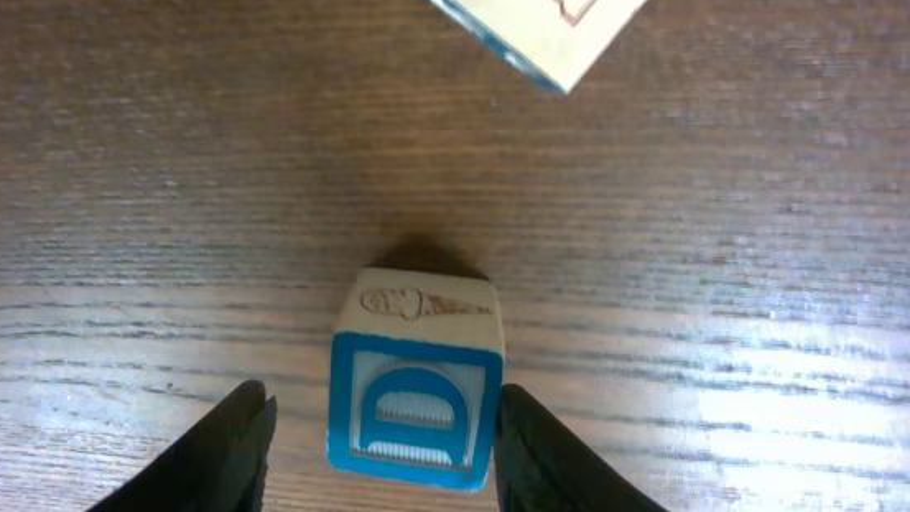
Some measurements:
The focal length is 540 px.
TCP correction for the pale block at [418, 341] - Right 0.3 in, up 0.6 in.
